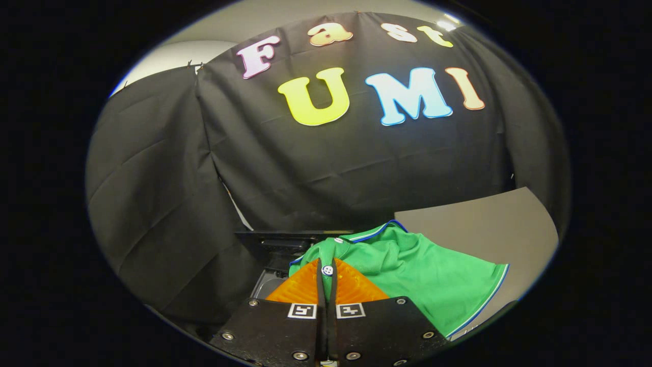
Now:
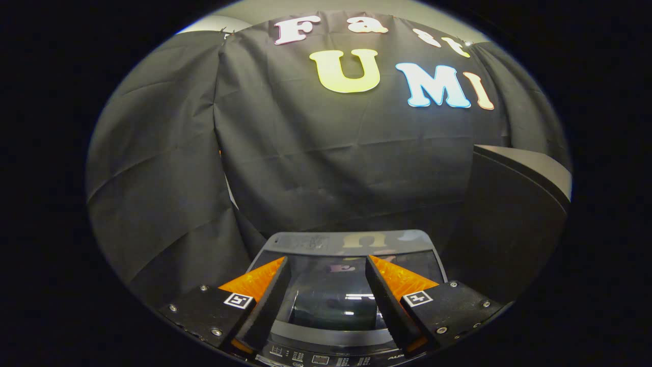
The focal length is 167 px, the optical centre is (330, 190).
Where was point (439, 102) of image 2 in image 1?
[415, 115]
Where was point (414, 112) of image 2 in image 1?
[389, 131]
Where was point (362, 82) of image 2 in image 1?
[332, 110]
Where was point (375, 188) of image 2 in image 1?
[358, 207]
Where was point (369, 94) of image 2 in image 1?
[341, 120]
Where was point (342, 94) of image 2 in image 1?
[315, 126]
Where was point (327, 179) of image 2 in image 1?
[317, 203]
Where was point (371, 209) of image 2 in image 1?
[358, 223]
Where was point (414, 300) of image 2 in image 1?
on the gripper
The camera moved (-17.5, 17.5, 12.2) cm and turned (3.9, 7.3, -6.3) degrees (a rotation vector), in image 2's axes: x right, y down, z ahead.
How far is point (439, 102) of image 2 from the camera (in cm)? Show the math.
Match in image 1: (415, 115)
Lens distortion: too large to triangulate
Depth by eye ≈ 54.3 cm
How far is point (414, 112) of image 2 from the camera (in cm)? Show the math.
Match in image 1: (389, 131)
Lens distortion: too large to triangulate
Depth by eye ≈ 59.5 cm
